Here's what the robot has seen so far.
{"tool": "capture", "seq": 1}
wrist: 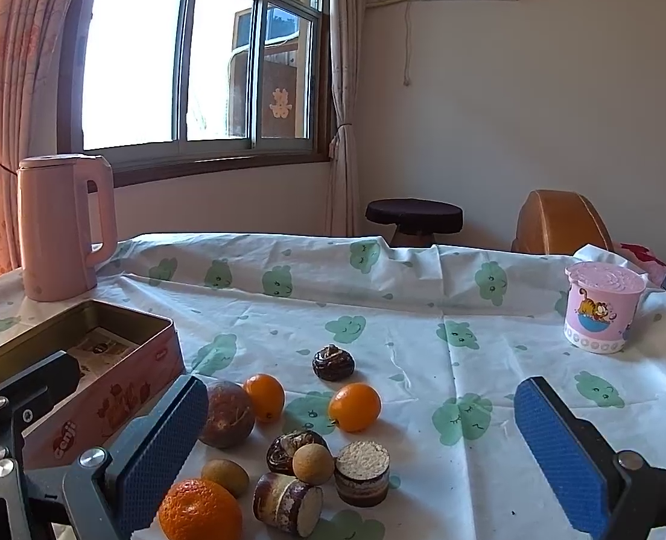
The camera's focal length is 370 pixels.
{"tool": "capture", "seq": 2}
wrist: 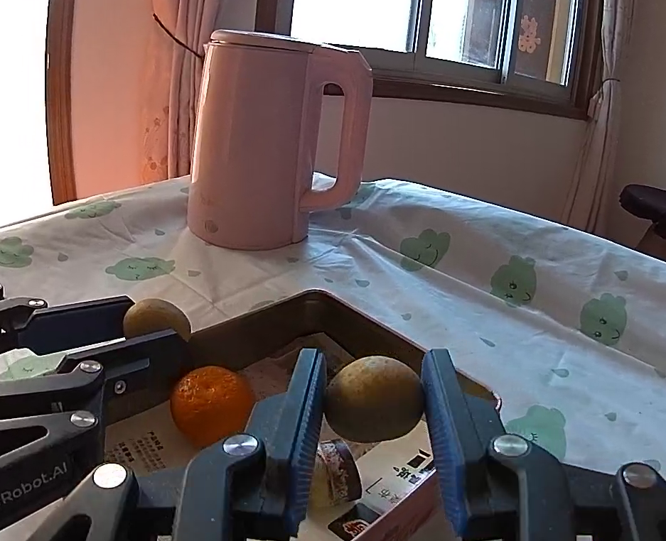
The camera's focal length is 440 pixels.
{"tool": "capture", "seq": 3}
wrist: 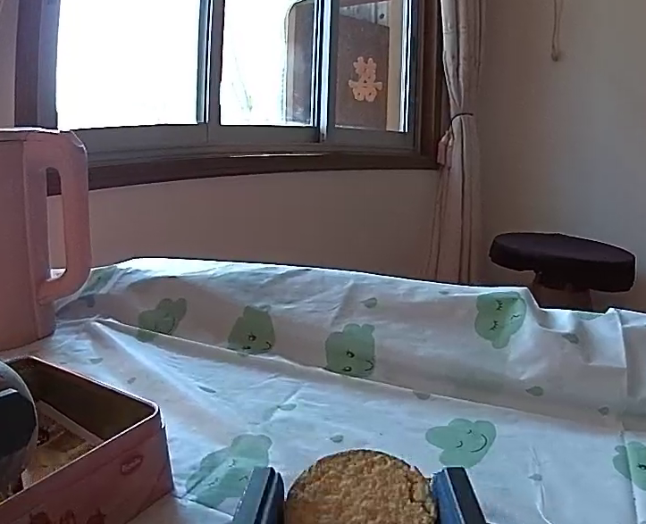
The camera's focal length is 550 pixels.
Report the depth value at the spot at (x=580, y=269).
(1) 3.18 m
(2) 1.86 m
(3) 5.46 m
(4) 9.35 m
(2) 1.86 m
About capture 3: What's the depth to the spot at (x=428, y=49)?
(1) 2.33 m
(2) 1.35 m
(1) 2.33 m
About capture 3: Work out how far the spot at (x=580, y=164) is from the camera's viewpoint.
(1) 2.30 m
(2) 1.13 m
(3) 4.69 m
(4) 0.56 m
(1) 2.30 m
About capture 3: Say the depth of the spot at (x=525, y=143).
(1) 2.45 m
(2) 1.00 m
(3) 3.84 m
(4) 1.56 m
(1) 2.45 m
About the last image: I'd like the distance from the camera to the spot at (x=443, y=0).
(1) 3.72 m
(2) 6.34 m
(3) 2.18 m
(3) 2.18 m
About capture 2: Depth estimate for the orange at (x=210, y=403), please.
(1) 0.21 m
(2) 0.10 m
(1) 0.21 m
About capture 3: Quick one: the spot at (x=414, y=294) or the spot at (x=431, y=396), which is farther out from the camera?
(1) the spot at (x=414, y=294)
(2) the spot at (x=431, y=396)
(1) the spot at (x=414, y=294)
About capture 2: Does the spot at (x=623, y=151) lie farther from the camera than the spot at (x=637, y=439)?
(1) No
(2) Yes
(2) Yes
